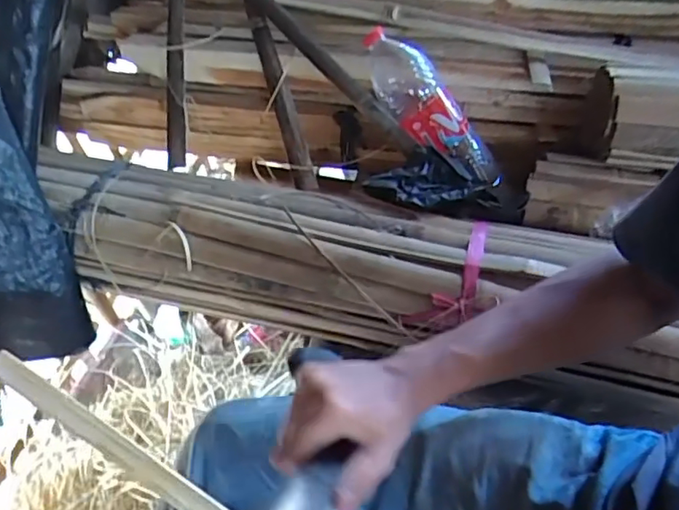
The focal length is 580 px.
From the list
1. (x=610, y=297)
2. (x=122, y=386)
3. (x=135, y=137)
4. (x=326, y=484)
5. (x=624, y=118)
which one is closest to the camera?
(x=326, y=484)

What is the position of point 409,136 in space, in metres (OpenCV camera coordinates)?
(0.101, -0.170, 0.838)

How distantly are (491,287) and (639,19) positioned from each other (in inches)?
21.36

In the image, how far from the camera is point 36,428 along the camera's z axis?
1161mm

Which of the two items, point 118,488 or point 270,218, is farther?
point 118,488

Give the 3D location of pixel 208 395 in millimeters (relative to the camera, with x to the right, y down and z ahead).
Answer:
(-270, 291, 1204)

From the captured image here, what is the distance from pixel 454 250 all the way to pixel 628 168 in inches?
10.88

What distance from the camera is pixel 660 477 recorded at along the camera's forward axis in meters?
0.433

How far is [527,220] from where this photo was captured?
0.743 m

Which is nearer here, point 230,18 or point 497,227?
point 497,227

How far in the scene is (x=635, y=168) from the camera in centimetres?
76.3

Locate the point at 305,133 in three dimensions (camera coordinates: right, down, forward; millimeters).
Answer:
(-55, -198, 948)

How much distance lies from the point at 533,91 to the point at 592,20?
167 millimetres

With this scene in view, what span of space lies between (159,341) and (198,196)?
802 millimetres

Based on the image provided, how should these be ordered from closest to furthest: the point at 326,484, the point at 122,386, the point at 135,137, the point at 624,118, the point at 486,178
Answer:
the point at 326,484 < the point at 624,118 < the point at 486,178 < the point at 135,137 < the point at 122,386

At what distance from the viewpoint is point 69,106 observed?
1.031 m

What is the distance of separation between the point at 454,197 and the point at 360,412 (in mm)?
401

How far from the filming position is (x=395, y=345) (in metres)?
0.678

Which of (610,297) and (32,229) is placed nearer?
(610,297)

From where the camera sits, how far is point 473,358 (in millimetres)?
481

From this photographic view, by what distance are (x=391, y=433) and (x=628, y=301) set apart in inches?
8.88

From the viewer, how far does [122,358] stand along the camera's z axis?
1.290m

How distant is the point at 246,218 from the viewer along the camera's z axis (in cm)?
74.3
